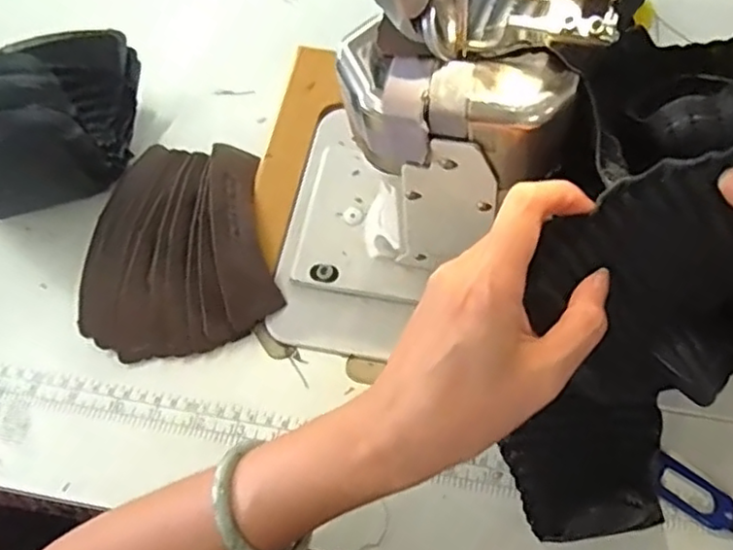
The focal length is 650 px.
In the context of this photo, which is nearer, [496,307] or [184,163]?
[496,307]

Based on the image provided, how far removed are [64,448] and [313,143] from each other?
0.807 ft

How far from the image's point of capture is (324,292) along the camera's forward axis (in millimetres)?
419

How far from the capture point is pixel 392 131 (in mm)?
277

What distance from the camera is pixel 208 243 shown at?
0.425m

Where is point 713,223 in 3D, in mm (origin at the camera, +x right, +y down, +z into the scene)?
(152, -23, 271)

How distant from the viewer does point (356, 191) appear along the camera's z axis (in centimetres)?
43.8

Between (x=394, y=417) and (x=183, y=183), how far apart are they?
0.254 meters

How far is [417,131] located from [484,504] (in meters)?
0.212

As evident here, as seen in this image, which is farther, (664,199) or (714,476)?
(714,476)

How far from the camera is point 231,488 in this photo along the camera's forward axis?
0.971ft

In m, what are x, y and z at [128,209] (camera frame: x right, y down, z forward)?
(-0.153, -0.043, 0.444)

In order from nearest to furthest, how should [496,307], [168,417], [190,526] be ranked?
[496,307] < [190,526] < [168,417]

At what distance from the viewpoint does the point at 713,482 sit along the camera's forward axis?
34.8cm

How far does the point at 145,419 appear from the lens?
0.403m

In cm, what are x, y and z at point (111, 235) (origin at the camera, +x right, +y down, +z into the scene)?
(-16.3, -2.5, 44.0)

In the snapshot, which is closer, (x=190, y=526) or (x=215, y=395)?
(x=190, y=526)

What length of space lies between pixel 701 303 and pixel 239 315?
0.267 m

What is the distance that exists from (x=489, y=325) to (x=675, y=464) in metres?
0.193

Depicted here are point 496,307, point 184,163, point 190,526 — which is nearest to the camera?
point 496,307

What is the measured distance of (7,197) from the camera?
0.424 metres

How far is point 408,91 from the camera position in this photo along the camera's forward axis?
0.854 ft

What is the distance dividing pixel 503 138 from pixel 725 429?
23.2cm
